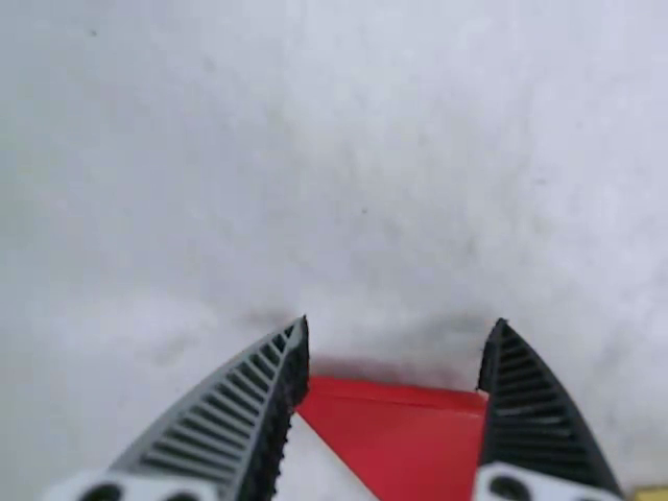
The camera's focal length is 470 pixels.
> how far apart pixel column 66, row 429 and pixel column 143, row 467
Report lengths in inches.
The distance is about 2.7 in.
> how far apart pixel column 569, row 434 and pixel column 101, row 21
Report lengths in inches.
The distance is about 4.9 in.
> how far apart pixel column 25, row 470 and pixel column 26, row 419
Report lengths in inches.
The distance is about 0.7 in.
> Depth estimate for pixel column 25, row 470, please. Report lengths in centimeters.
Maybe 13.5 cm.
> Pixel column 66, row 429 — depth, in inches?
Depth: 5.2 in.
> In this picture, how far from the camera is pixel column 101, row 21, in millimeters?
It's about 103 mm away.
